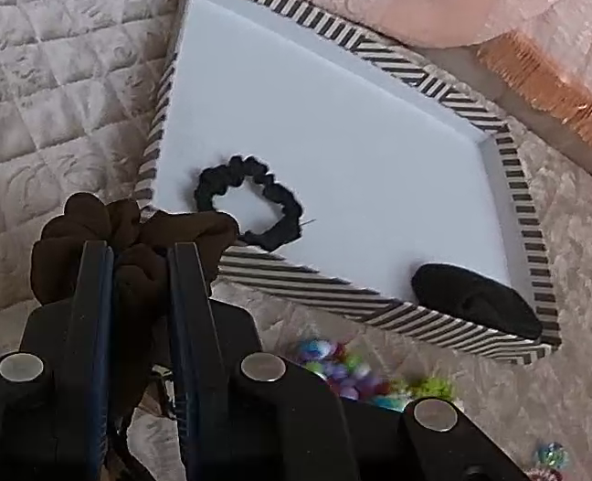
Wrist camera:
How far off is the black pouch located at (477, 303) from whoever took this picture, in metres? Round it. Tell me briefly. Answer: Roughly 0.34 m.
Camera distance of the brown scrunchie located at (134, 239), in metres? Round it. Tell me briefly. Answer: Depth: 0.14 m.
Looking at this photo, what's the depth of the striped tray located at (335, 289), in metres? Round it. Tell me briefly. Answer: Roughly 0.29 m from the viewpoint.
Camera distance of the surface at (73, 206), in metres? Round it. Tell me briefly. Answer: I'd say 0.14 m.
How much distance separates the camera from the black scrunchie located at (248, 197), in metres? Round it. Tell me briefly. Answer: Depth: 0.33 m.
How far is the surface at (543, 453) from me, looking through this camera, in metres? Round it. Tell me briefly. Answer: Its depth is about 0.38 m.
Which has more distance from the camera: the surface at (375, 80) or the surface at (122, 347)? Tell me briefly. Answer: Probably the surface at (375, 80).
